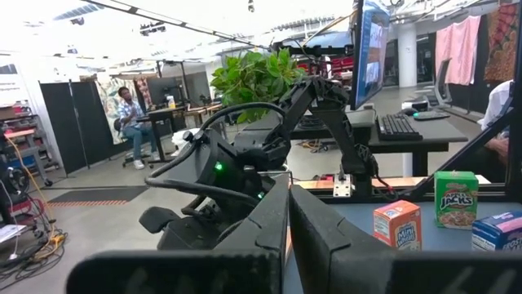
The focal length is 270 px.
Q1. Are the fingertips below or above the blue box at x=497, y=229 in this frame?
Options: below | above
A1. above

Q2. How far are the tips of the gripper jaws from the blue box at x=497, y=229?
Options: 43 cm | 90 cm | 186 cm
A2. 43 cm

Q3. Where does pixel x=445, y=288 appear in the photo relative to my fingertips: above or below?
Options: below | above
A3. below

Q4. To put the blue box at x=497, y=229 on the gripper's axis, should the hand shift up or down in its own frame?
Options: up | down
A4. down

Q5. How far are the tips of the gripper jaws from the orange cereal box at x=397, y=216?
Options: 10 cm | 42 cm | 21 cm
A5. 42 cm

